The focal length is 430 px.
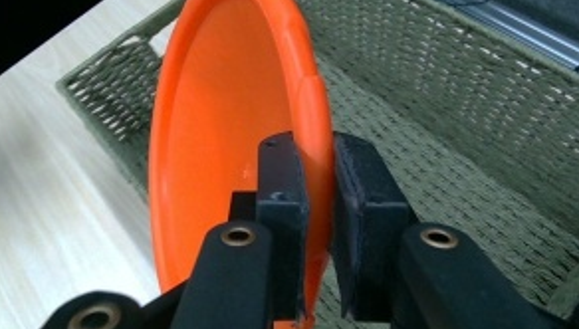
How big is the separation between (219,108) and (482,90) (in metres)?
0.24

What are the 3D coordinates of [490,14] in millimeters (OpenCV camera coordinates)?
(573, -428, 1226)

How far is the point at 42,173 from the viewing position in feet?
1.53

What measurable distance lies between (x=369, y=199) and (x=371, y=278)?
0.01m

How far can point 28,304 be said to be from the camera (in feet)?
1.32

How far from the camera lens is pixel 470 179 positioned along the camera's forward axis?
383mm

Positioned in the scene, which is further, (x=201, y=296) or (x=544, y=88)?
(x=544, y=88)

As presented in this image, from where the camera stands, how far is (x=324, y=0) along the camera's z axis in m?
0.44

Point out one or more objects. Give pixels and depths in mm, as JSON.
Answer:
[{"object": "plate", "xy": [232, 106], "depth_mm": 200}, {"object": "basket", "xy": [486, 96], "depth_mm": 356}]

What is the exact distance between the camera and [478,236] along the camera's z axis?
362mm

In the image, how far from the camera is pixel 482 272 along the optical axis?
6.2cm

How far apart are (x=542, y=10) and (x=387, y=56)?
1049 millimetres

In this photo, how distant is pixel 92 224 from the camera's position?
42.8 centimetres

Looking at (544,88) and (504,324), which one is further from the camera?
(544,88)

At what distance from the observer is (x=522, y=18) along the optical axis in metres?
1.20

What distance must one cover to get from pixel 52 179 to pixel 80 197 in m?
0.05

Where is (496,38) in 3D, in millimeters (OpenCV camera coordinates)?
(147, -90, 308)

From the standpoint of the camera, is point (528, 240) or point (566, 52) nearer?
point (528, 240)
